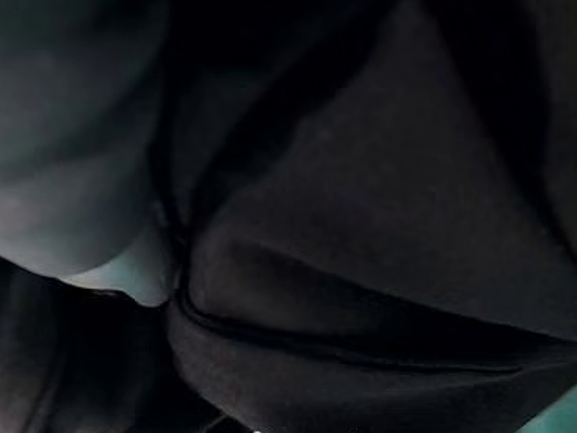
> What depth would a depth sensor at the camera report for the point at (159, 88), in centimeters? Roughly is fine.
6
> Is the separation between the black cloth at (394, 280) and the camera under 4 centimeters?
no
